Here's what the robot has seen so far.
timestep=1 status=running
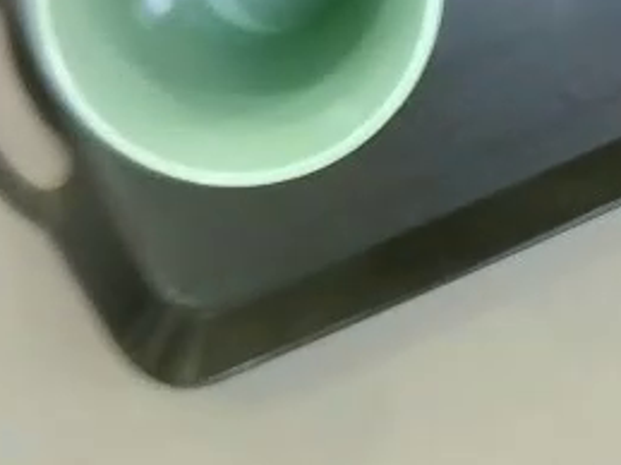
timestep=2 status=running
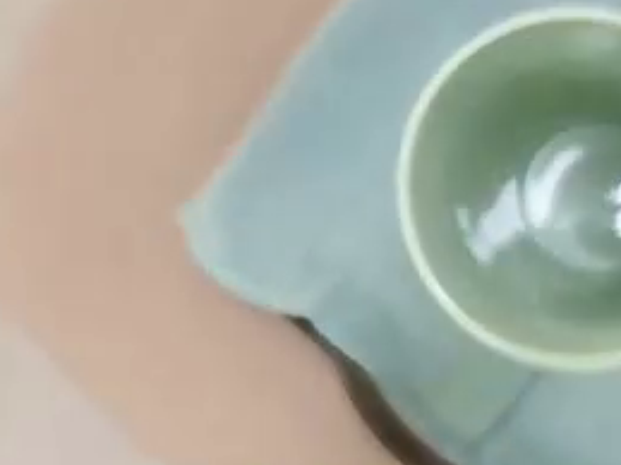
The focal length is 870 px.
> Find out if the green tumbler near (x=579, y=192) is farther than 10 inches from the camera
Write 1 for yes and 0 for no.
1
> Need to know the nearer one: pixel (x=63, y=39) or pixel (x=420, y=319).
pixel (x=420, y=319)
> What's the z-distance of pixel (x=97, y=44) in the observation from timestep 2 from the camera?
about 17 inches
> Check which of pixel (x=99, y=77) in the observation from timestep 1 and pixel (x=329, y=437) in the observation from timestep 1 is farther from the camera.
pixel (x=329, y=437) in the observation from timestep 1
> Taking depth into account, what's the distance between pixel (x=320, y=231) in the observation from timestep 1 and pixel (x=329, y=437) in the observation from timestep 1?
about 4 inches
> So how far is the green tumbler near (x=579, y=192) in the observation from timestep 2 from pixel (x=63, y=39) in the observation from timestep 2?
about 11 inches
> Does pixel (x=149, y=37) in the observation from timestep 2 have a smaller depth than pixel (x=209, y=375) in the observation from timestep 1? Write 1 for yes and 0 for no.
0
